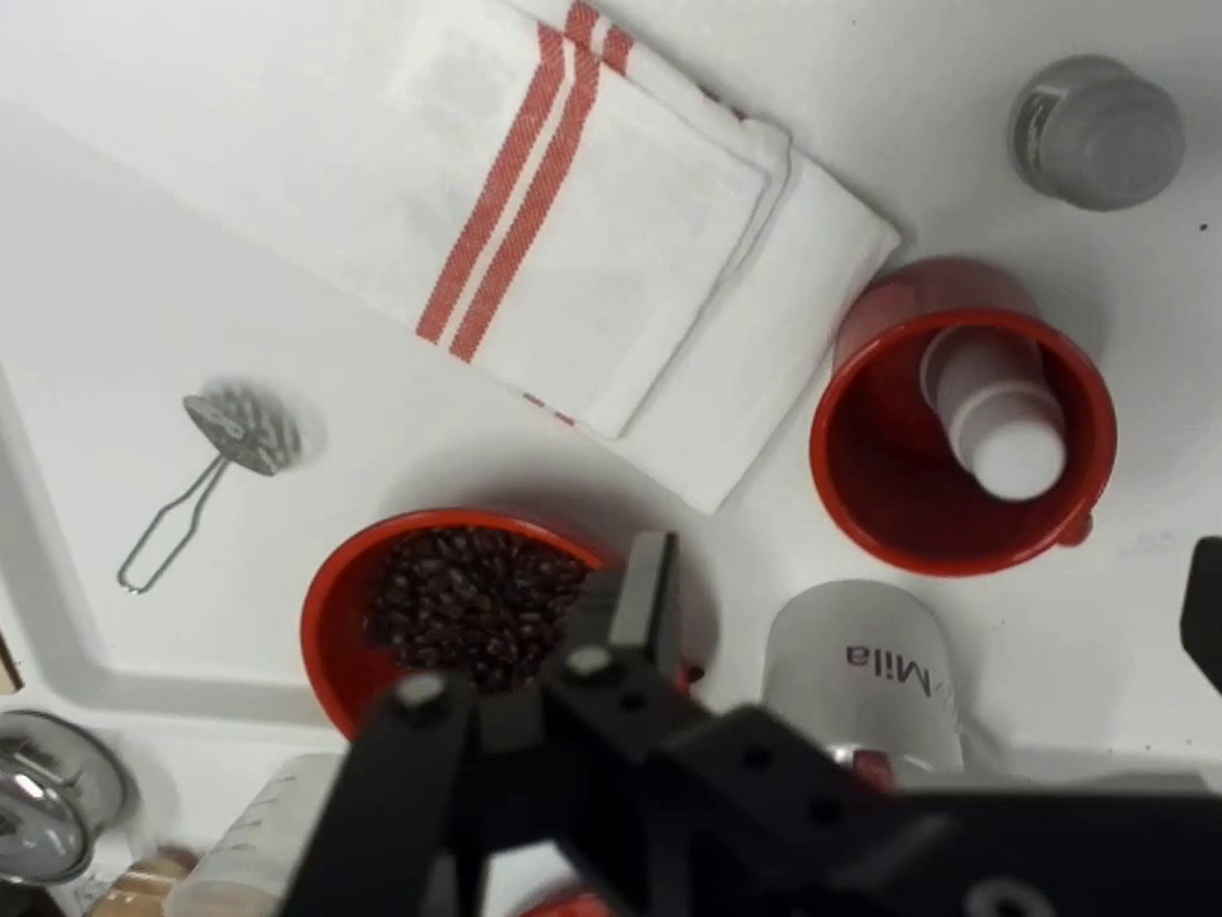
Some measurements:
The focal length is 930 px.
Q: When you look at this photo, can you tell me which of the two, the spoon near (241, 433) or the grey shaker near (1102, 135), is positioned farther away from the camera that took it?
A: The spoon.
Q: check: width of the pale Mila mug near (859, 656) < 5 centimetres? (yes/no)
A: No.
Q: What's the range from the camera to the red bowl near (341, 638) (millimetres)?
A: 405 millimetres.
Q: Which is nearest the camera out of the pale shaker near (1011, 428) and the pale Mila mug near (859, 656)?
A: The pale shaker.
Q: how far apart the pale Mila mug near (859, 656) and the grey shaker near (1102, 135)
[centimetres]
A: 20.7 centimetres.
